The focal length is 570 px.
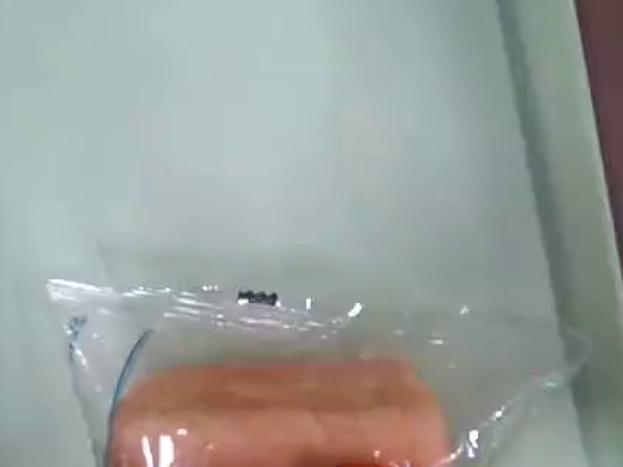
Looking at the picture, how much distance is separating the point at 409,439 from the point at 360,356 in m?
0.04

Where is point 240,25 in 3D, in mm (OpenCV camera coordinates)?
(-18, -51, 146)

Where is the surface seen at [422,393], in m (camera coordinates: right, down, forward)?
(0.023, 0.034, 0.118)

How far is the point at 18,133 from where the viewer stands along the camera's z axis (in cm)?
15.4

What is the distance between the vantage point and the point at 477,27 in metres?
0.14

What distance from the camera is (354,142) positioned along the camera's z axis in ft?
0.48

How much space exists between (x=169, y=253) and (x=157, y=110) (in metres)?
0.04

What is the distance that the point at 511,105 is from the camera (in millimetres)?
144

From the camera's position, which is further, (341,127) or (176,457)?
(341,127)

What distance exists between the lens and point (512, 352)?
153 mm

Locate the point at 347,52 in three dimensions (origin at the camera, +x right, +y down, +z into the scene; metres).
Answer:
(0.009, -0.044, 0.145)

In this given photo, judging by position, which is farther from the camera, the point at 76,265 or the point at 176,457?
the point at 76,265

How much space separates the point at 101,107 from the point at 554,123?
0.378ft

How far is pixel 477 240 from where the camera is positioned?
0.483ft

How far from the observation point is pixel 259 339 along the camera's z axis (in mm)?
153

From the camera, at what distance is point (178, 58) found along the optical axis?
0.490 feet

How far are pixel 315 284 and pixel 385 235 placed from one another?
23mm

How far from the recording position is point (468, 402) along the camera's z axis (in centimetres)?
15.2

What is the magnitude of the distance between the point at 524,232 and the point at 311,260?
0.06 meters

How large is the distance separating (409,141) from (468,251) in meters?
0.03

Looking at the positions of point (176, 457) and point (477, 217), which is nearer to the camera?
point (176, 457)
